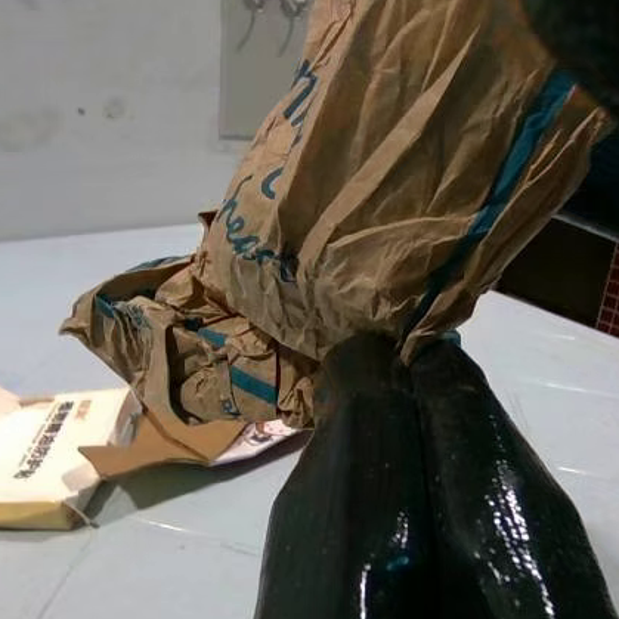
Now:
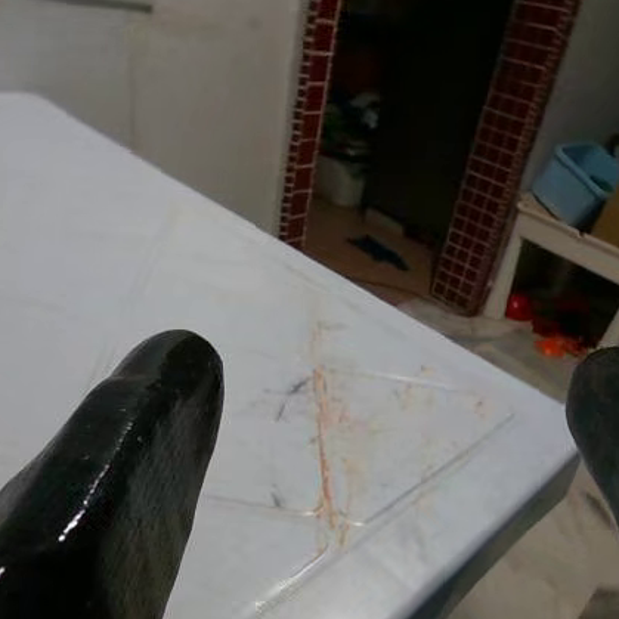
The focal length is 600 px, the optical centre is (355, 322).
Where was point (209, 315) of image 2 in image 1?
[552, 370]
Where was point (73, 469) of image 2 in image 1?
on the gripper
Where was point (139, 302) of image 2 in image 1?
[497, 362]
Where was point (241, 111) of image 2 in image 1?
hidden
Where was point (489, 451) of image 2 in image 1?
out of view
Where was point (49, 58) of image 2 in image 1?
hidden
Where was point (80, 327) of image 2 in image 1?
hidden
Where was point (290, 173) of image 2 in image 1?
hidden
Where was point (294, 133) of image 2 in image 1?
hidden
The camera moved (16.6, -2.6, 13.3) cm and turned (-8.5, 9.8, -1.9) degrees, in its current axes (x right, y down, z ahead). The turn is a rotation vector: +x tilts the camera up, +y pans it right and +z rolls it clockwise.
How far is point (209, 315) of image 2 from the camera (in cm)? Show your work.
Match in image 1: (552, 370)
Lens distortion: small
Corrected for the turn = (552, 370) rotated by (8.5, -9.8, 1.9) degrees = (443, 285)
Shift in x = 443 - 209 = 234 px
Pixels from centre = 443 - 355 = 88 px
Depth = (focal length * move right - pixels from centre * move ahead) / shift = (600 * 16.6 - 88 * 13.3) / 234 = (9960 - 1170.4) / 234 = 8789.6 / 234 = 37.6 cm
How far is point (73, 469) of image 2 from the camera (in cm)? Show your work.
Match in image 1: it moves with the camera, so can't triangulate
Depth ~ 6.2 cm
